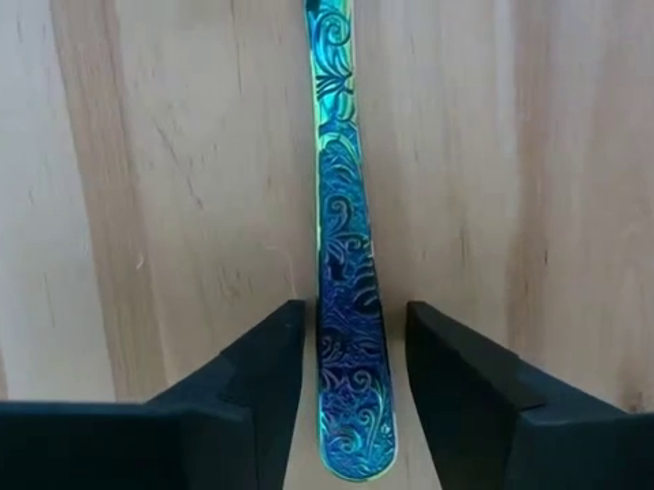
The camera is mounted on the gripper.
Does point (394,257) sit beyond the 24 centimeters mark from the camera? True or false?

False

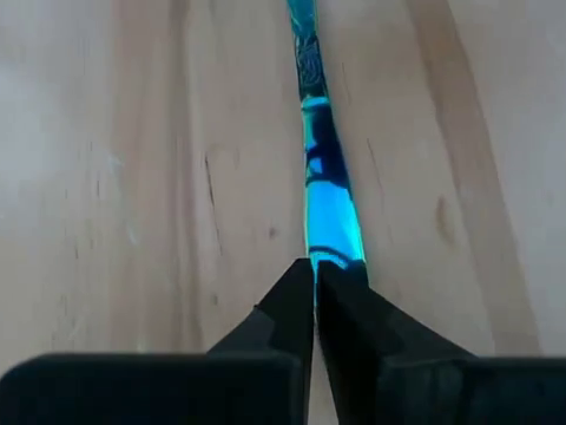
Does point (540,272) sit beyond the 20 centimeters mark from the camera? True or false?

False

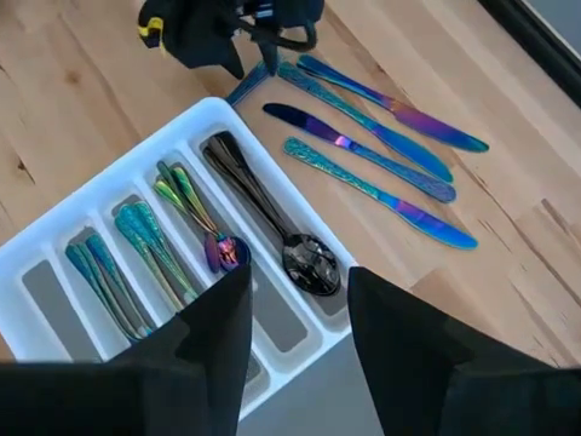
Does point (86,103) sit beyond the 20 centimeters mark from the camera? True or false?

True

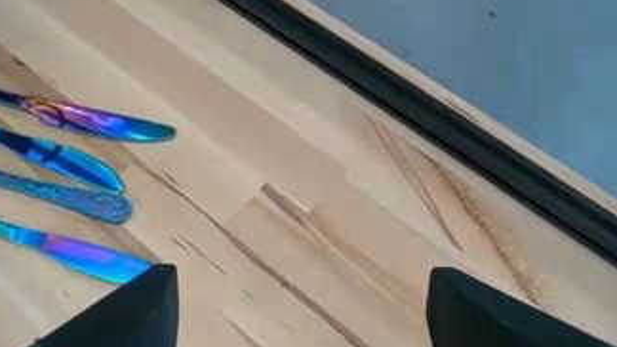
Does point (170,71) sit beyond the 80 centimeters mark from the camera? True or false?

False

